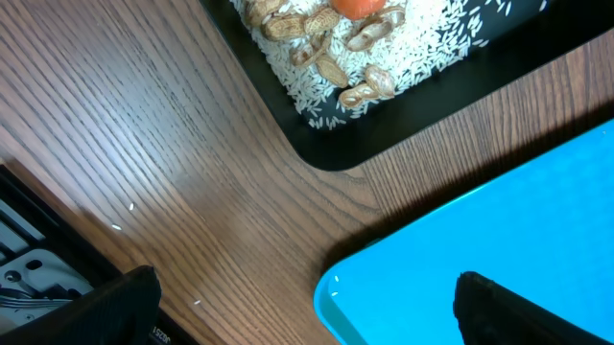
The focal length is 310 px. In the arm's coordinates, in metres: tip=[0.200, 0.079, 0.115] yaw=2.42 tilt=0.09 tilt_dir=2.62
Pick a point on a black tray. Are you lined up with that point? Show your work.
Black tray: pixel (317, 152)
Where the gripper would land: (290, 146)
Offset right in the image ≈ 0.014 m
Offset up in the image ≈ 0.005 m
Image right, in the arm's axes = (cos(yaw), sin(yaw)) = (cos(2.42), sin(2.42)) = (-0.751, 0.661)
Image up, in the arm's axes = (-sin(yaw), cos(yaw)) = (-0.661, -0.751)
Move = offset right × image right + offset up × image up = 0.014 × (-0.751, 0.661) + 0.005 × (-0.661, -0.751) = (-0.014, 0.005) m
New position = tip + move = (0.200, 0.079) + (-0.014, 0.005) = (0.186, 0.084) m
Distance to move = √((-0.014)² + 0.005²) = 0.015 m
Lined up (within 0.02 m)? 0.015 < 0.02, so yes
